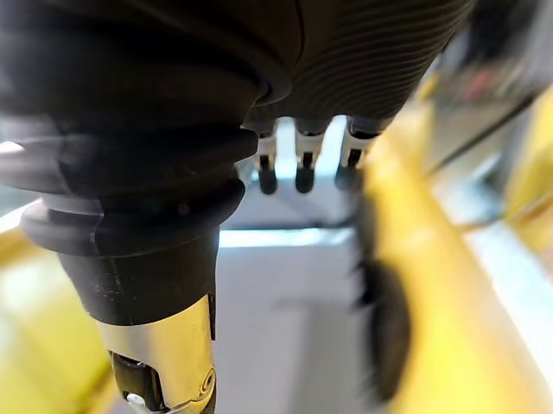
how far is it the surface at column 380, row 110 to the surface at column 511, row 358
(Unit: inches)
roughly 6.4in
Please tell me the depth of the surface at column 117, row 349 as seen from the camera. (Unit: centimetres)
roughly 8.0cm
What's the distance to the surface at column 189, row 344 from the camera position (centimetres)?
roughly 8.6cm
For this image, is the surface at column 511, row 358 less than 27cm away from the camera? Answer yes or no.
yes
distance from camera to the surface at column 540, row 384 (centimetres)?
roughly 13.2cm
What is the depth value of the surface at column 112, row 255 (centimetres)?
roughly 5.9cm
